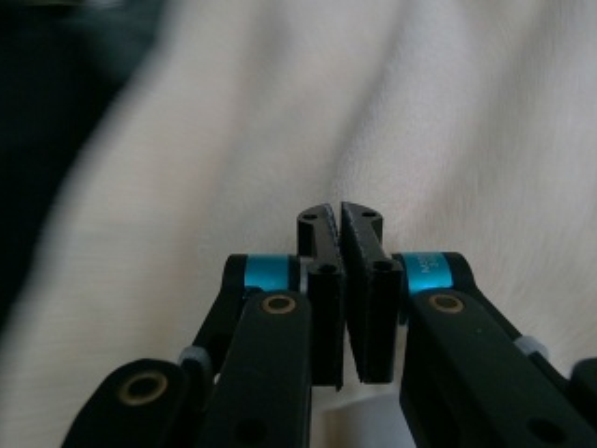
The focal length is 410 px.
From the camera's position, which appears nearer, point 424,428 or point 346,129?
point 424,428

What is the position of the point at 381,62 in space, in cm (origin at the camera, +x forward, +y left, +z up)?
(16.9, -3.4, 6.7)

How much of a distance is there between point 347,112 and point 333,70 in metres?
0.023

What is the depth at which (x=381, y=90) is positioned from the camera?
0.163 meters

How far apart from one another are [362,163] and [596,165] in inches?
3.03

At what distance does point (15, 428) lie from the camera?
0.145 m

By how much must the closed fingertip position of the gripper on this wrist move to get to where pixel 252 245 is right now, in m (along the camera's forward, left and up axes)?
(0.043, 0.025, -0.002)

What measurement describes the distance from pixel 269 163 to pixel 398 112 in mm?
55

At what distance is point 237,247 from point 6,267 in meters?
0.110

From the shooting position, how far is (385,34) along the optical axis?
0.569 feet

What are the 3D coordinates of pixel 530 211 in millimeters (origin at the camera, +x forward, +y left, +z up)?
(134, -77, 4)

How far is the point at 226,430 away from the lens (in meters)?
0.047

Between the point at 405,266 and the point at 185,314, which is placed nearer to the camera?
the point at 405,266

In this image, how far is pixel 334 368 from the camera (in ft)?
0.280

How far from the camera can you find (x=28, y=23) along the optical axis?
226 mm

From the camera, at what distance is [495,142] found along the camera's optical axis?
146 millimetres

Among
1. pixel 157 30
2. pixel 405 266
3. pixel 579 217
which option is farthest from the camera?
pixel 157 30

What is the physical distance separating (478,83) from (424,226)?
0.063 metres

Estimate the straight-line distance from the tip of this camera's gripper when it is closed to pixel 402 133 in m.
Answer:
0.066

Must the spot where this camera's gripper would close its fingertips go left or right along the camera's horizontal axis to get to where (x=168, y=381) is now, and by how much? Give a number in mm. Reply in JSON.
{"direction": "left", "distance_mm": 26}

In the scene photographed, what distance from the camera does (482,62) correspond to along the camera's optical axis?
160 millimetres

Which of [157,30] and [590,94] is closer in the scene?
[590,94]

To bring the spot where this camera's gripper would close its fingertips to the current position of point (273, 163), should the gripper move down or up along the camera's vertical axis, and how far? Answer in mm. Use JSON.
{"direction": "up", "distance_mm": 31}

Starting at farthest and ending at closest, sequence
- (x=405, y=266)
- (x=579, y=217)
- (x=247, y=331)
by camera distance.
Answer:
(x=579, y=217) → (x=405, y=266) → (x=247, y=331)

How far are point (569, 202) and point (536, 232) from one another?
0.047 ft

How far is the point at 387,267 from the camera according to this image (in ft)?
0.268

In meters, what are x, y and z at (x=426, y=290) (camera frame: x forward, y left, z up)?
(0.074, -0.023, -0.012)
